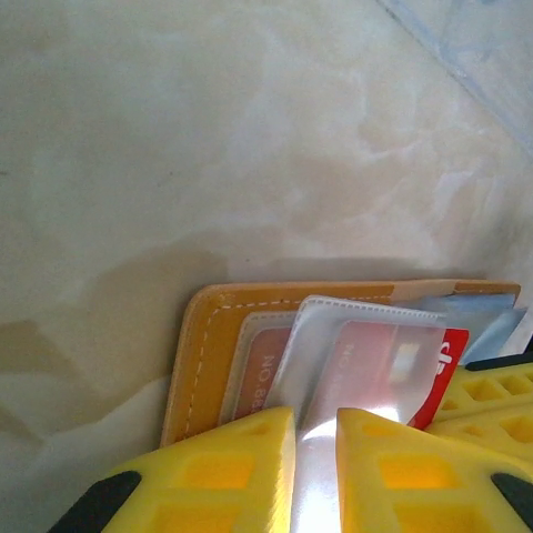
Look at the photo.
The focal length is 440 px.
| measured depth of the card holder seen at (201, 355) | 7.4 cm |
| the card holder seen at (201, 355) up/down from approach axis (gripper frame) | 2.7 cm up |
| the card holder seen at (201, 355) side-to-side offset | 1.9 cm left |
